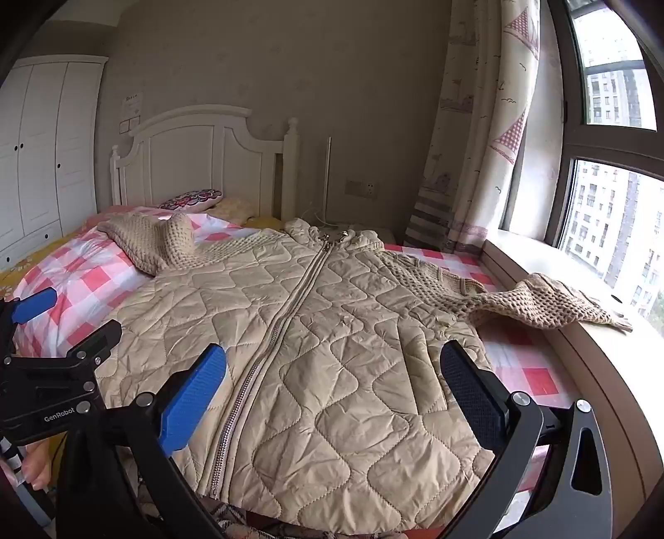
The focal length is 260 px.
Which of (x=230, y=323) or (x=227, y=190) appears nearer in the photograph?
(x=230, y=323)

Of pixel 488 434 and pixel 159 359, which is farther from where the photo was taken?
pixel 159 359

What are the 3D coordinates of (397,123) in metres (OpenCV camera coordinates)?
(0.349, -0.821, 1.186)

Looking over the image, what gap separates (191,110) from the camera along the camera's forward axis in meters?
1.202

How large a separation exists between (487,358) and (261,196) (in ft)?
4.599

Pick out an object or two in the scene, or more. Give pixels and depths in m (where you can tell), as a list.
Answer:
- windowsill [602, 373]
- zipper [275, 332]: 0.332 m

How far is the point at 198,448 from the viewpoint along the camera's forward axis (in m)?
0.170

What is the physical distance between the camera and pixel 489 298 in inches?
13.19

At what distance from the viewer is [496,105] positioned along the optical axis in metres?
0.504

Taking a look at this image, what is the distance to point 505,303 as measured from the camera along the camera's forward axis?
32.1cm

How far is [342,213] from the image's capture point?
144.5 cm

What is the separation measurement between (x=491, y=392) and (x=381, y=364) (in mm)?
225

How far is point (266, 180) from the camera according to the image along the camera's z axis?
1372 mm

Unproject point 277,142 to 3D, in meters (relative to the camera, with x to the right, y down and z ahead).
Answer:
(-0.310, -0.743, 1.275)

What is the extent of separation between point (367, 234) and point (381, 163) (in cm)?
84.2

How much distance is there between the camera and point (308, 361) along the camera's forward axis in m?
0.284

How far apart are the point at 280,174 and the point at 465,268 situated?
44.24 inches

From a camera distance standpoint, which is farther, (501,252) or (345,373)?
(501,252)
